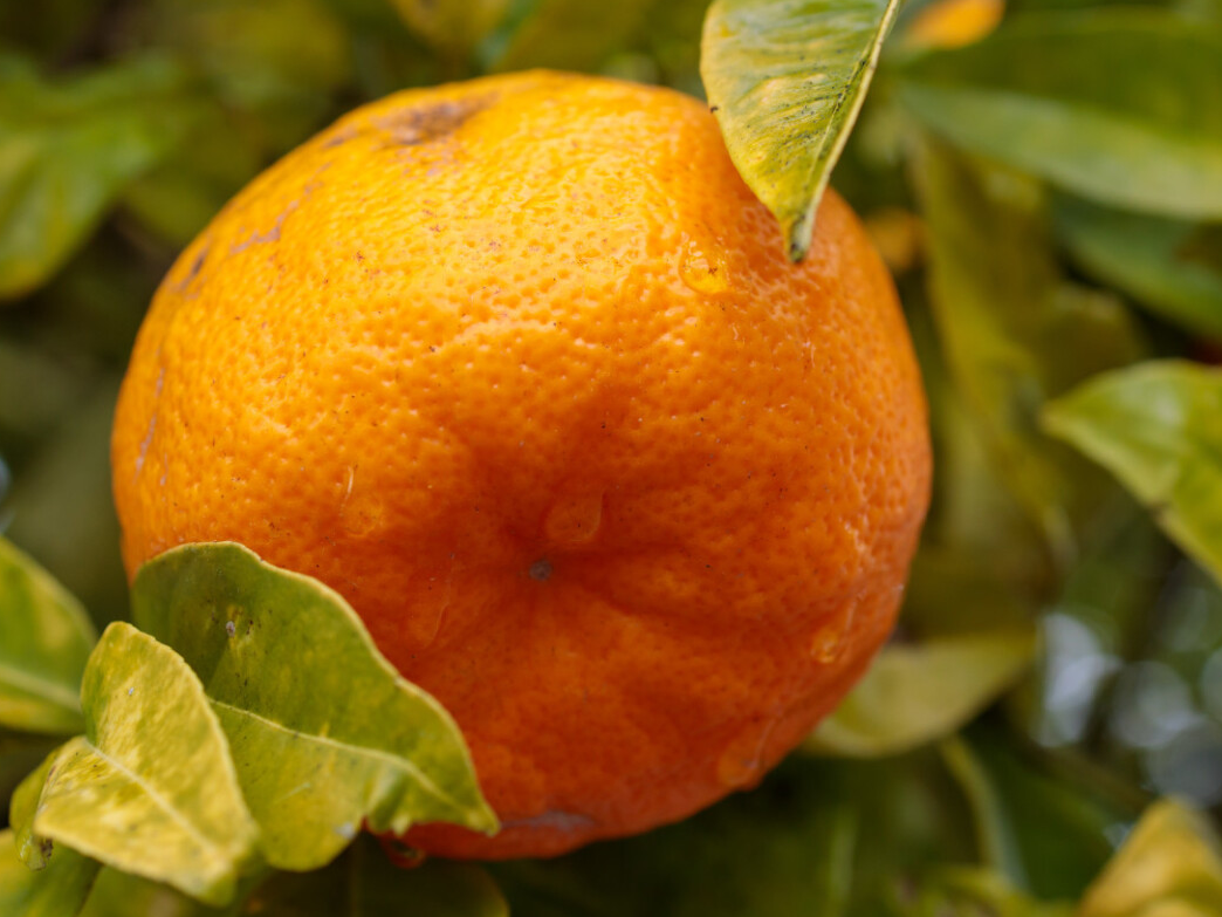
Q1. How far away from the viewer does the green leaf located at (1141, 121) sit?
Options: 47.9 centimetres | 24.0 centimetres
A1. 24.0 centimetres

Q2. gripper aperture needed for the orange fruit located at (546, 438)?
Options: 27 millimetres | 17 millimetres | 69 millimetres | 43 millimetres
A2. 69 millimetres

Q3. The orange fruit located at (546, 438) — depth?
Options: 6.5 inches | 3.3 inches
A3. 6.5 inches

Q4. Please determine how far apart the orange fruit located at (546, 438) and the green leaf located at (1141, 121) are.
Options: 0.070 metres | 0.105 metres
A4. 0.105 metres

